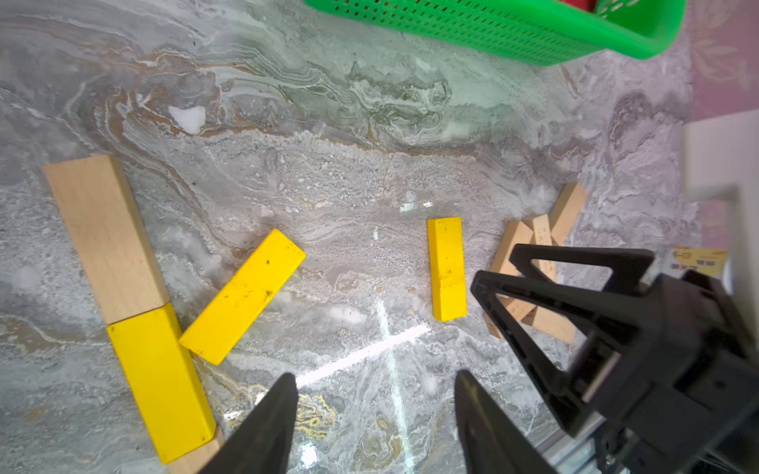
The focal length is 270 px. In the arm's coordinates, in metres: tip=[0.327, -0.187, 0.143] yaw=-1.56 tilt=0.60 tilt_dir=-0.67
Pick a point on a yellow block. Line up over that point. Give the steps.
Yellow block: pixel (225, 320)
Spot straight below the gripper: (313, 297)
Gap right in the image ≈ -0.061 m
Gap up in the image ≈ -0.005 m
Image right, in the arm's axes = (cos(yaw), sin(yaw)) = (cos(-1.56), sin(-1.56)) = (0.011, -1.000)
Image up, in the arm's axes = (-sin(yaw), cos(yaw)) = (1.000, 0.011)
Move = gap right × image right + gap up × image up = -0.061 × (0.011, -1.000) + (-0.005) × (1.000, 0.011) = (-0.006, 0.061) m
New position = tip + move = (0.327, -0.187) + (-0.006, 0.061) = (0.321, -0.126) m
Distance to move = √((-0.006)² + 0.061²) = 0.061 m
Already lined up (within 0.02 m)? 0.061 ≥ 0.02, so no
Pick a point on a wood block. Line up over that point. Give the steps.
Wood block: pixel (88, 183)
Spot straight below the gripper: (313, 297)
Gap right in the image ≈ -0.128 m
Gap up in the image ≈ 0.076 m
Image right, in the arm's axes = (cos(yaw), sin(yaw)) = (cos(-1.56), sin(-1.56)) = (0.011, -1.000)
Image up, in the arm's axes = (-sin(yaw), cos(yaw)) = (1.000, 0.011)
Move = gap right × image right + gap up × image up = -0.128 × (0.011, -1.000) + 0.076 × (1.000, 0.011) = (0.075, 0.129) m
New position = tip + move = (0.327, -0.187) + (0.075, 0.129) = (0.402, -0.058) m
Distance to move = √(0.075² + 0.129²) = 0.149 m
Already lined up (within 0.02 m)? 0.149 ≥ 0.02, so no
